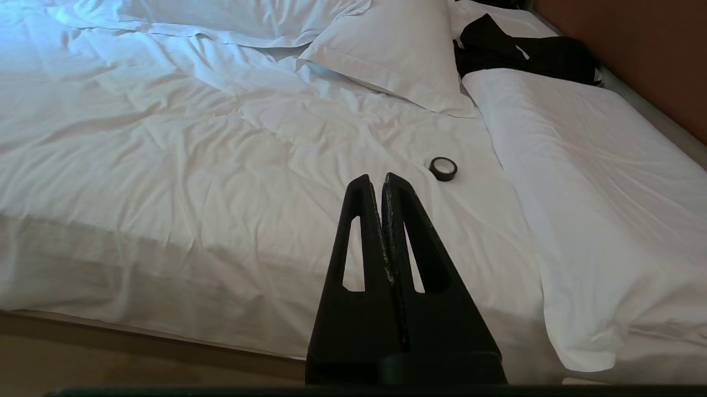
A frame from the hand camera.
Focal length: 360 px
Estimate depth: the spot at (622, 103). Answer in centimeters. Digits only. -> 98.7
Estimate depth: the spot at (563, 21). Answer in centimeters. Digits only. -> 150.3
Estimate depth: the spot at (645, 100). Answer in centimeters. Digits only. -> 104.8
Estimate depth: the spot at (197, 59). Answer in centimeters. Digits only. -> 90.2
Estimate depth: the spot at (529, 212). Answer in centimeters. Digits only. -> 66.6
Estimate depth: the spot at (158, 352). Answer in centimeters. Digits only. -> 90.2
